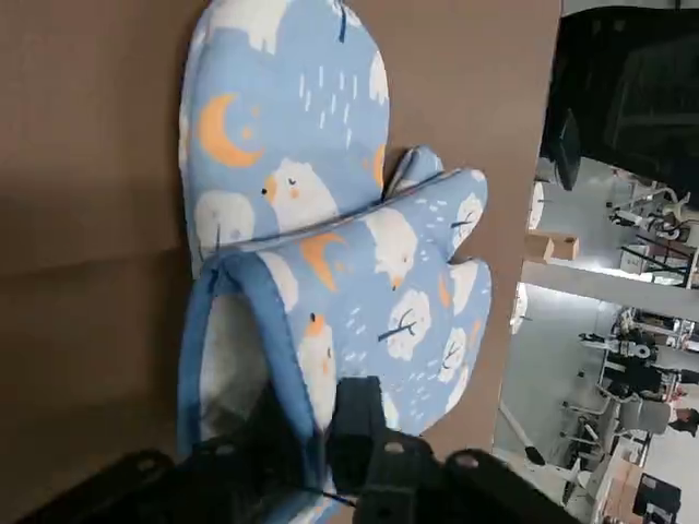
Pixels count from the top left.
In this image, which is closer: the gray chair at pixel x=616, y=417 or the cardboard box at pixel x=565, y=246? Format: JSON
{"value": "cardboard box"}

